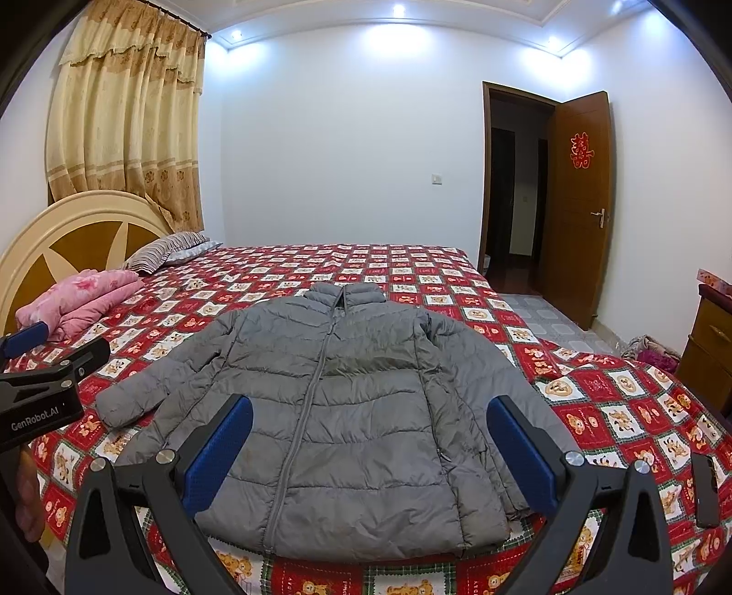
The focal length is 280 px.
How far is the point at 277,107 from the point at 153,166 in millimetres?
1253

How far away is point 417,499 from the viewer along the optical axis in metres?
0.220

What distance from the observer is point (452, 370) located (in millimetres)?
412

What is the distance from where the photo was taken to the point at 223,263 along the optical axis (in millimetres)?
1262

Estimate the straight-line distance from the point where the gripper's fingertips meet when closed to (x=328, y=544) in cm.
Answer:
17.8

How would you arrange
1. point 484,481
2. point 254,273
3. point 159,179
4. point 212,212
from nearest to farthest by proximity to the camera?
point 484,481 → point 254,273 → point 159,179 → point 212,212

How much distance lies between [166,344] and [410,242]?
215.5 centimetres

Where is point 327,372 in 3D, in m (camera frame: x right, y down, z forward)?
(-0.065, 0.089, 0.428)

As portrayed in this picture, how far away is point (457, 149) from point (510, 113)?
136.5 centimetres

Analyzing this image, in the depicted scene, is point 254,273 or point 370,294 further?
point 254,273

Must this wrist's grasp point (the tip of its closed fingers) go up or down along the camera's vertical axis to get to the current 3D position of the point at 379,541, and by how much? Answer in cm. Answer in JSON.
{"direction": "down", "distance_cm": 15.9}

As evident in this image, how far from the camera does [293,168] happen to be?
2.198 metres

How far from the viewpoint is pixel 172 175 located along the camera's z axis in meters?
1.489

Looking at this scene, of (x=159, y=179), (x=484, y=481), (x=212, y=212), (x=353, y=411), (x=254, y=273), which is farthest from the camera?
(x=212, y=212)

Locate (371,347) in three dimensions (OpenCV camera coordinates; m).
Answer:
(0.004, 0.055, 0.481)

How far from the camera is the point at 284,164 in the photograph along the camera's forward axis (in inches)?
86.15

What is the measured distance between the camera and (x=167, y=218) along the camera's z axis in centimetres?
154.7

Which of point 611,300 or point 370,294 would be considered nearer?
point 370,294

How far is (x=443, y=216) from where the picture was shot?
2.277 metres

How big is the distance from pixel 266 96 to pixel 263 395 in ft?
8.963

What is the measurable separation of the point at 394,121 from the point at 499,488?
2510 millimetres

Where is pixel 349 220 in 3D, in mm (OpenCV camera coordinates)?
(-169, -824, 2358)

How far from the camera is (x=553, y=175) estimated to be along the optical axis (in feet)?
7.057

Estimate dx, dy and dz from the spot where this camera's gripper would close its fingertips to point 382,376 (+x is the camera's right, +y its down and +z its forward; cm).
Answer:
(1.8, 5.4, 27.8)

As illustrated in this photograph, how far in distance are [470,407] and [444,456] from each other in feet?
0.318

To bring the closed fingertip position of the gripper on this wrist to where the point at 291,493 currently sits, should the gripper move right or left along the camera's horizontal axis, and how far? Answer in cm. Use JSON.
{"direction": "left", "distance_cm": 7.9}

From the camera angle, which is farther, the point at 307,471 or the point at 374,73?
the point at 374,73
